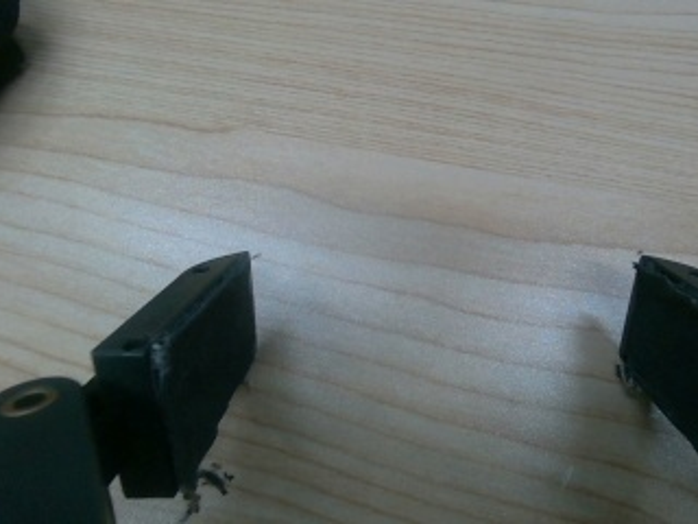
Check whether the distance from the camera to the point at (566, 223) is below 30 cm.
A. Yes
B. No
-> A. Yes
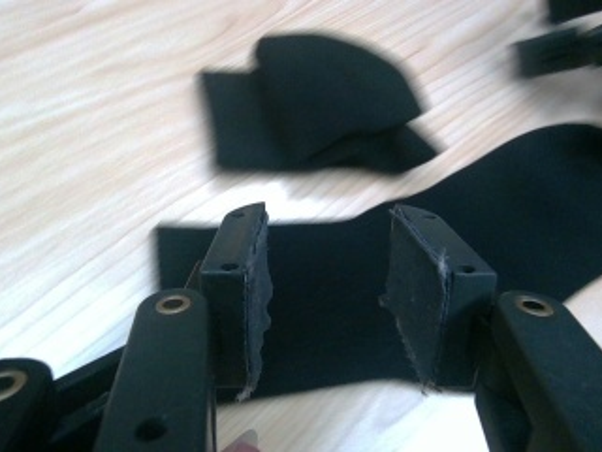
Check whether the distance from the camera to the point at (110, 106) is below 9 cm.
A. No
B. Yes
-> A. No
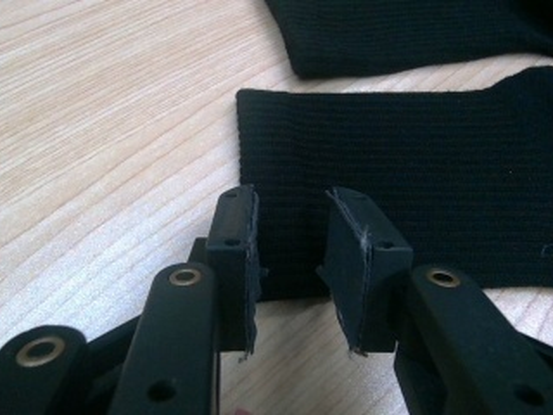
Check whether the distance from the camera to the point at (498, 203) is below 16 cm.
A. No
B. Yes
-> B. Yes
